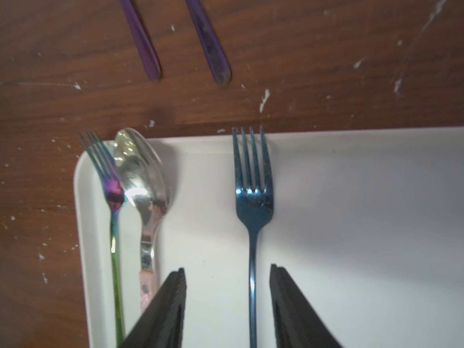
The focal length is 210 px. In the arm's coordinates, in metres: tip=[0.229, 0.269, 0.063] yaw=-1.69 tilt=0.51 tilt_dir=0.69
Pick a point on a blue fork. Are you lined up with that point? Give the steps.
Blue fork: at (254, 192)
Spot straight below the gripper: (242, 237)
Error right in the picture ≈ 0.008 m
Error up in the picture ≈ 0.030 m
Picture right, in the arm's axes = (cos(yaw), sin(yaw)) = (cos(-1.69), sin(-1.69)) = (-0.119, -0.993)
Picture up, in the arm's axes = (-sin(yaw), cos(yaw)) = (0.993, -0.119)
Move = error right · picture right + error up · picture up = 0.008 · (-0.119, -0.993) + 0.030 · (0.993, -0.119) = (0.029, -0.012) m
Target = tip + move = (0.229, 0.269) + (0.029, -0.012) = (0.258, 0.257) m
Distance to move = √(0.029² + (-0.012)²) = 0.031 m
Lined up (within 0.02 m)? 0.031 ≥ 0.02, so no
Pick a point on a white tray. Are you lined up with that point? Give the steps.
White tray: at (387, 234)
Spot straight below the gripper: (242, 237)
Error right in the picture ≈ 0.077 m
Error up in the picture ≈ 0.014 m
Picture right, in the arm's axes = (cos(yaw), sin(yaw)) = (cos(-1.69), sin(-1.69)) = (-0.119, -0.993)
Picture up, in the arm's axes = (-sin(yaw), cos(yaw)) = (0.993, -0.119)
Move = error right · picture right + error up · picture up = 0.077 · (-0.119, -0.993) + 0.014 · (0.993, -0.119) = (0.005, -0.078) m
Target = tip + move = (0.229, 0.269) + (0.005, -0.078) = (0.234, 0.191) m
Distance to move = √(0.005² + (-0.078)²) = 0.078 m
Lined up (within 0.02 m)? 0.078 ≥ 0.02, so no
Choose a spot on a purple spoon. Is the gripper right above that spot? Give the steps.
Purple spoon: at (212, 49)
Spot straight below the gripper: (242, 237)
Error right in the picture ≈ -0.020 m
Error up in the picture ≈ 0.110 m
Picture right, in the arm's axes = (cos(yaw), sin(yaw)) = (cos(-1.69), sin(-1.69)) = (-0.119, -0.993)
Picture up, in the arm's axes = (-sin(yaw), cos(yaw)) = (0.993, -0.119)
Move = error right · picture right + error up · picture up = -0.020 · (-0.119, -0.993) + 0.110 · (0.993, -0.119) = (0.112, 0.007) m
Target = tip + move = (0.229, 0.269) + (0.112, 0.007) = (0.341, 0.276) m
Distance to move = √(0.112² + 0.007²) = 0.112 m
Lined up (within 0.02 m)? 0.112 ≥ 0.02, so no
